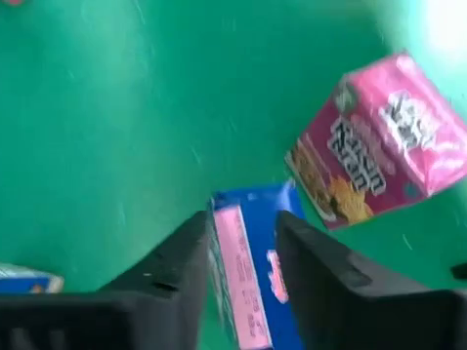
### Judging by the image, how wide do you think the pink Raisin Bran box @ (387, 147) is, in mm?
71 millimeters.

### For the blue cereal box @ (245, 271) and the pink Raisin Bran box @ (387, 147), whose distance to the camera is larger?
The pink Raisin Bran box.

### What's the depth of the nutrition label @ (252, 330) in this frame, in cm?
11.8 centimeters.

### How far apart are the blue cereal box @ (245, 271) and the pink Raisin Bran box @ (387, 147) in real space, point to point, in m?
0.093 meters.

